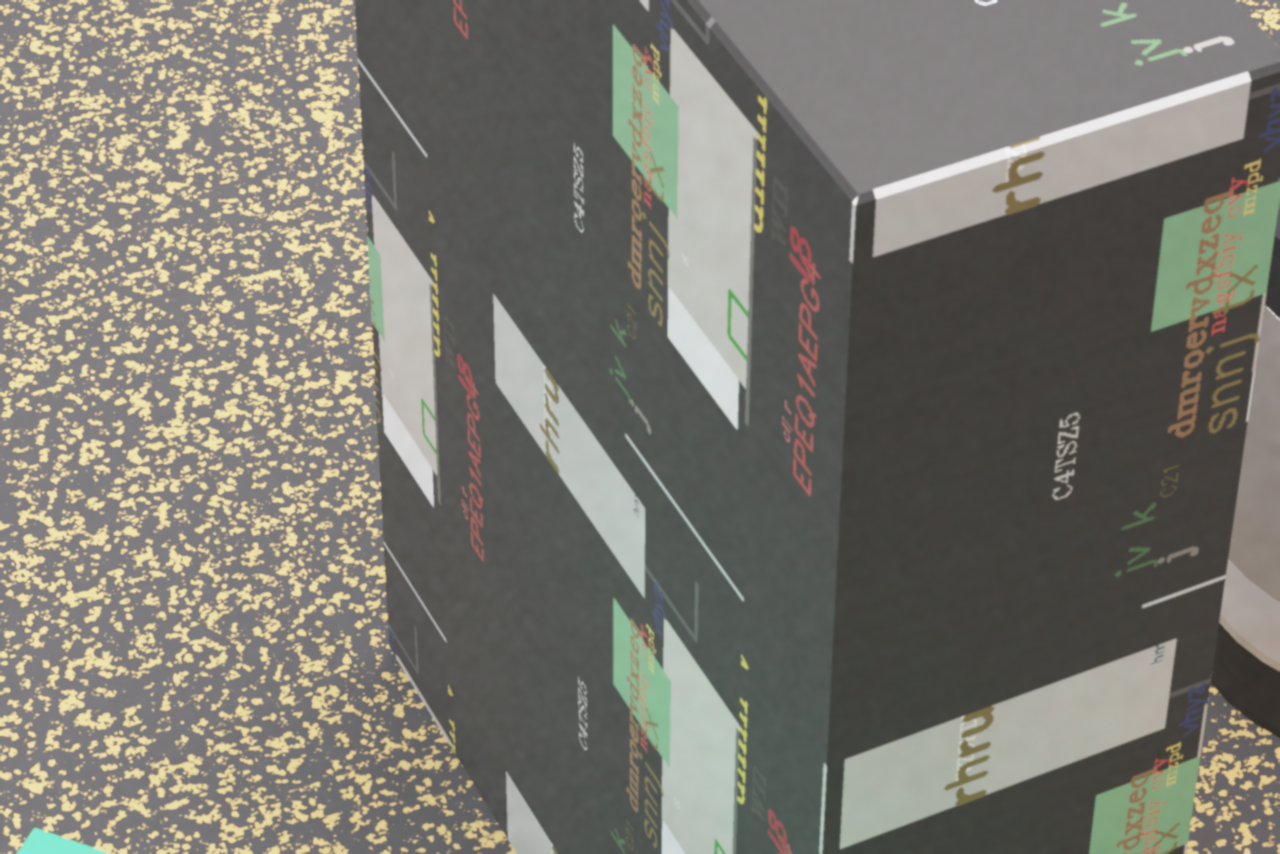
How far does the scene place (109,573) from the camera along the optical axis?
0.720m

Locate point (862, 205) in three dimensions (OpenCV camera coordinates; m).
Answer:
(0.025, -0.025, 0.463)

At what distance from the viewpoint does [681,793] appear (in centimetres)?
58.3

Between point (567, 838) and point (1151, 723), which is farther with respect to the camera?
point (567, 838)

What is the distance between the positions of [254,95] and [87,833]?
19.6 centimetres

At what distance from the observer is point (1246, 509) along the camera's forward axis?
67.0 centimetres

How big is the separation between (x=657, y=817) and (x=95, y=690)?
140mm

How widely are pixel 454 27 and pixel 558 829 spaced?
140 millimetres

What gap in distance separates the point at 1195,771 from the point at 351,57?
32.0cm

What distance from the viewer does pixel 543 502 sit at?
60.1 centimetres

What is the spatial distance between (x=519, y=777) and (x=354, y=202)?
0.571 ft

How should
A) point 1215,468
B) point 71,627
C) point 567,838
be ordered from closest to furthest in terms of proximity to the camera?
point 1215,468
point 567,838
point 71,627

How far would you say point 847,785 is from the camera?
0.530 metres

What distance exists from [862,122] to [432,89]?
0.131 metres

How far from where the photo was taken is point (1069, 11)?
0.488 m

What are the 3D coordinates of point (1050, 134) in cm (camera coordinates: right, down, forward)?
(4.7, -3.4, 47.1)

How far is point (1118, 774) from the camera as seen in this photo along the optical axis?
1.825 feet

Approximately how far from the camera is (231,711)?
0.695m

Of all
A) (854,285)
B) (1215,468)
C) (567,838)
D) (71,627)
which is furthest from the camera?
(71,627)

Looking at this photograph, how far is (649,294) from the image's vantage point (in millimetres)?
533

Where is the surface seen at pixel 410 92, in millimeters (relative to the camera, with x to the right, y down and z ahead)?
(-34, -49, 600)

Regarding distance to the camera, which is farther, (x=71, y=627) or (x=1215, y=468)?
(x=71, y=627)

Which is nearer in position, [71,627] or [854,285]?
[854,285]
